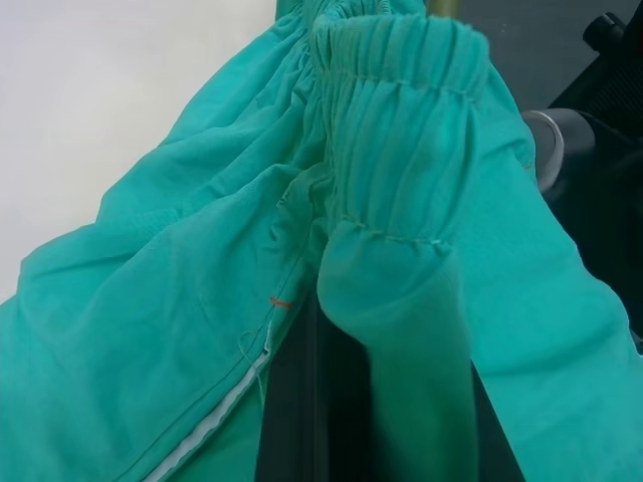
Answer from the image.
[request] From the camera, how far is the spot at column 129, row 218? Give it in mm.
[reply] About 127 mm.
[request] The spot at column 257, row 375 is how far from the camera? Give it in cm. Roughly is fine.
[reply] About 8 cm.
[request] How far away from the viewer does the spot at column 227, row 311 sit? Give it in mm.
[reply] About 95 mm.
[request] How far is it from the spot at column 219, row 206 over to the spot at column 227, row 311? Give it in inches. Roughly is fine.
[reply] About 1 in.
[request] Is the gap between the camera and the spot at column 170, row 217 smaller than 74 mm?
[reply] No.
